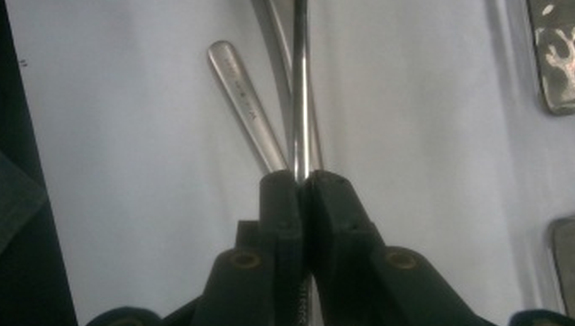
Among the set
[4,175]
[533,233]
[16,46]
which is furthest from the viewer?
[533,233]

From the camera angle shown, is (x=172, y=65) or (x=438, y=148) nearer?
(x=172, y=65)

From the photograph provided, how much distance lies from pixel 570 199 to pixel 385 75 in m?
0.130

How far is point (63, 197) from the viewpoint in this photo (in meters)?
0.149

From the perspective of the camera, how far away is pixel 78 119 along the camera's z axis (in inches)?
5.95

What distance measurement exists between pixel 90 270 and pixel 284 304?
113mm

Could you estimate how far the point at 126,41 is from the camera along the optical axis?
0.515 ft

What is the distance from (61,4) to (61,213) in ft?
0.288

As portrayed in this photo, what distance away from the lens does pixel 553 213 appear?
21.0 centimetres

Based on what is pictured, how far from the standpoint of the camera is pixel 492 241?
200mm

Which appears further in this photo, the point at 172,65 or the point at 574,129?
the point at 574,129

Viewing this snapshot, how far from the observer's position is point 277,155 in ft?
0.554

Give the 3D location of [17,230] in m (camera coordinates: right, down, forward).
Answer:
(-0.140, 0.035, 0.182)

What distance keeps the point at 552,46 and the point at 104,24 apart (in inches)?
8.54

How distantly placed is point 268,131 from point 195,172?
0.038m

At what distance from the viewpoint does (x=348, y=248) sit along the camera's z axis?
74mm

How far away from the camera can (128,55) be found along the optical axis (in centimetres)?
15.7

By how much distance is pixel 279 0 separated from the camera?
171 millimetres

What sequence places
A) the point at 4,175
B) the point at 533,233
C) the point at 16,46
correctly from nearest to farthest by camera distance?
the point at 16,46, the point at 4,175, the point at 533,233

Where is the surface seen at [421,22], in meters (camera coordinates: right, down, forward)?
(0.068, -0.071, 0.193)

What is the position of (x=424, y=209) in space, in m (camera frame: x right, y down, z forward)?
(0.070, 0.024, 0.190)

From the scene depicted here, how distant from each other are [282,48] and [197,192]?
0.252ft
